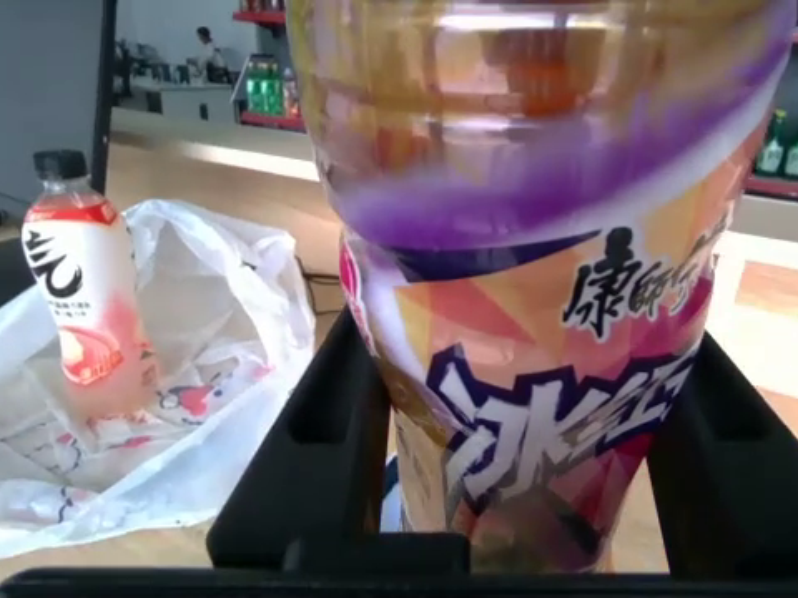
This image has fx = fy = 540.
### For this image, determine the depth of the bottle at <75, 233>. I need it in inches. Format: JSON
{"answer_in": 14.9}

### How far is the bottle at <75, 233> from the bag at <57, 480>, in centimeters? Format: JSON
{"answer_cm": 17.3}

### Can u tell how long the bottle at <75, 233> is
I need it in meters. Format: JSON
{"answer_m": 0.205}

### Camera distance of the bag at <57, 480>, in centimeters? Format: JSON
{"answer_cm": 37.4}

